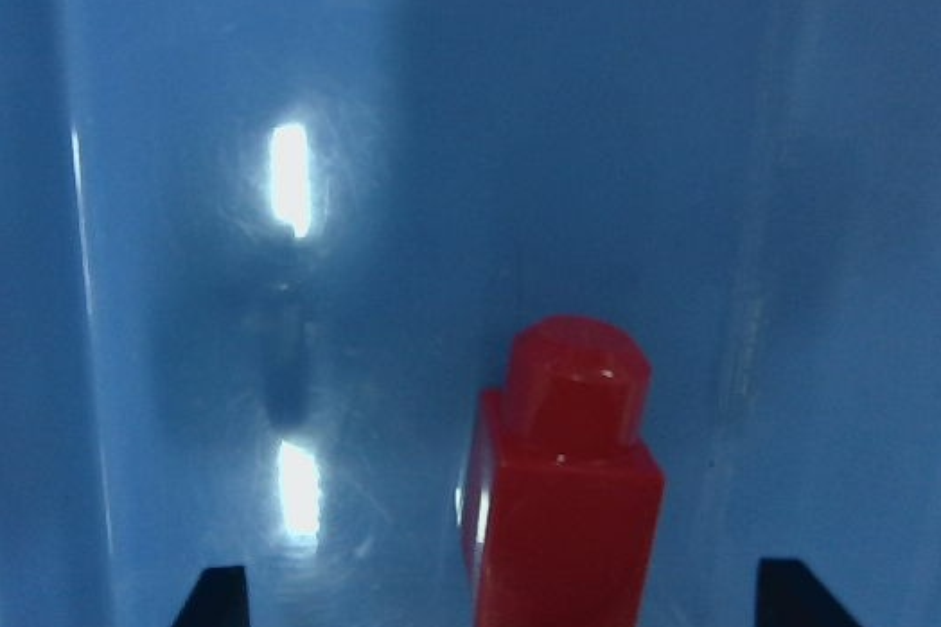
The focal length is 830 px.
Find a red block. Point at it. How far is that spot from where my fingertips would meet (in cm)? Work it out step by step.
Where the fingertips would meet: at (496, 582), depth ≈ 16.0 cm
Red block: at (564, 478), depth ≈ 15.2 cm
Ahead = object depth - fingertip depth = 15.2 - 16.0 = -0.8 cm
Right of the fingertips ≈ 1.2 cm
Down from the fingertips ≈ -2.2 cm
Straight-line distance = √(ahead² + right² + down²) = √((-0.8)² + 1.2² + (-2.2)²) = 2.6 cm
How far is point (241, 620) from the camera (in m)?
0.143
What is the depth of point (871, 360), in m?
0.177
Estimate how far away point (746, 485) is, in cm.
18.6
